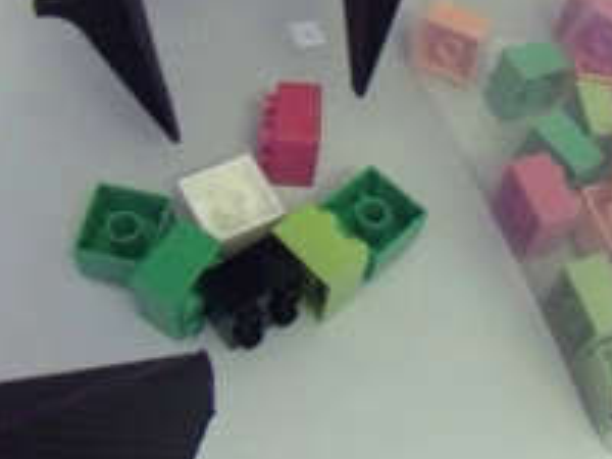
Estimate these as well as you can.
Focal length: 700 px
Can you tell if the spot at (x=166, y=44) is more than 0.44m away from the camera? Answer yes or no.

no

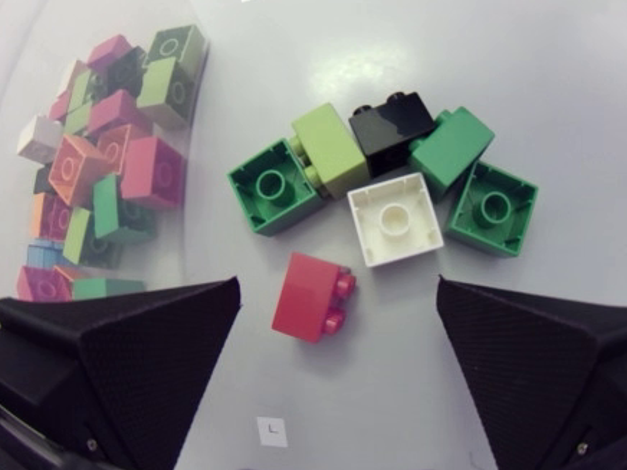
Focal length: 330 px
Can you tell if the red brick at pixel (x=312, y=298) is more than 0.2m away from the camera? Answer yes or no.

no

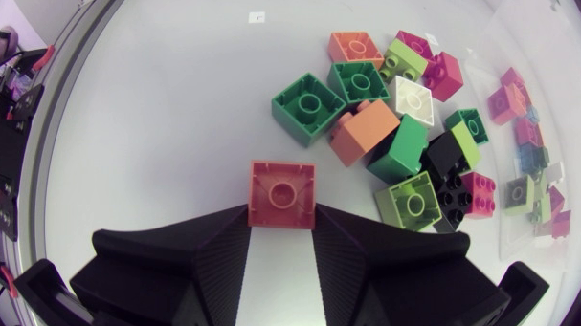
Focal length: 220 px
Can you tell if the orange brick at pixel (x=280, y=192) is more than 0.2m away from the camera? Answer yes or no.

no

